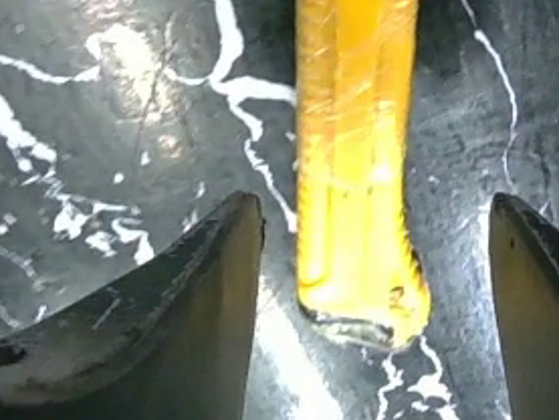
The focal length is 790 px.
1. is the camera less than 9.7 inches away from the point at (394,69)
Return a boolean.
True
2. Let me know the depth of the point at (521,194).
7.3 inches.
3. What's the distance to the point at (364,53) from the camera position?
5.8 inches.
4. what is distance of the point at (69,213) to the camera
7.5 inches.
5. Range to the point at (241,53)?
6.5 inches.
6. Is the point at (116,126) more remote from the camera than the point at (366,326)? Return a boolean.
False
